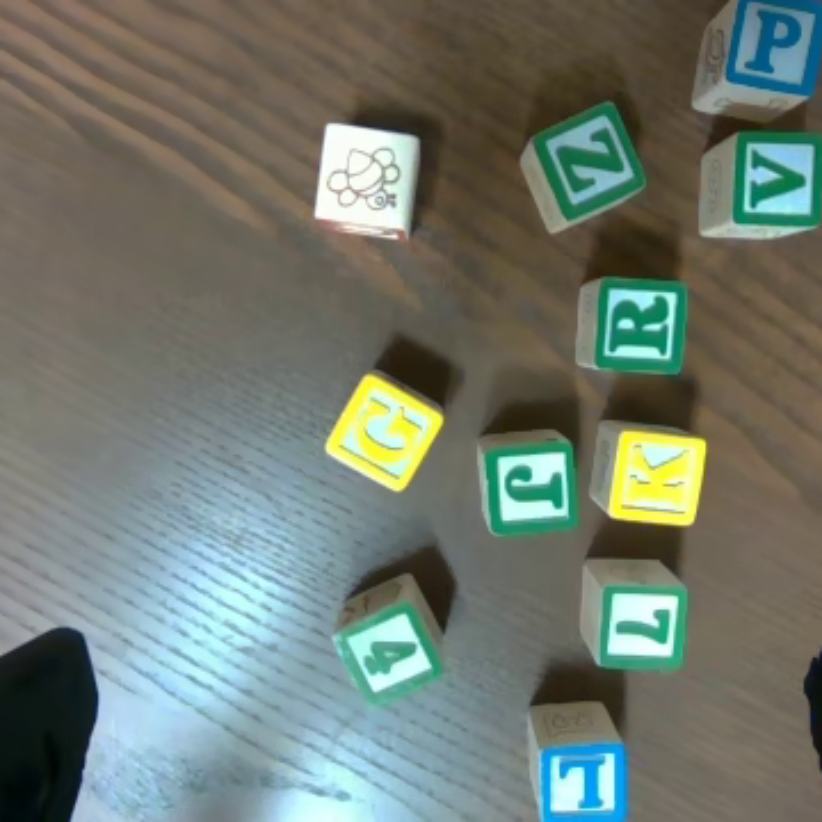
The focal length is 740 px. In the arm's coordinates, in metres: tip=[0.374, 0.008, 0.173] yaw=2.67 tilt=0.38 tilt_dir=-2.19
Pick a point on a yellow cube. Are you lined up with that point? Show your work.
Yellow cube: pixel (387, 425)
Where the gripper would land: (417, 477)
Error right in the image ≈ -0.011 m
Error up in the image ≈ 0.017 m
Image right, in the arm's axes = (cos(yaw), sin(yaw)) = (cos(2.67), sin(2.67)) = (-0.891, 0.454)
Image up, in the arm's axes = (-sin(yaw), cos(yaw)) = (-0.454, -0.891)
Move = error right · image right + error up · image up = -0.011 · (-0.891, 0.454) + 0.017 · (-0.454, -0.891) = (0.002, -0.020) m
Goal = tip + move = (0.374, 0.008) + (0.002, -0.020) = (0.376, -0.012) m
Distance to move = √(0.002² + (-0.020)²) = 0.02010 m
Lined up (within 0.02 m)? 0.02010 ≥ 0.02, so no
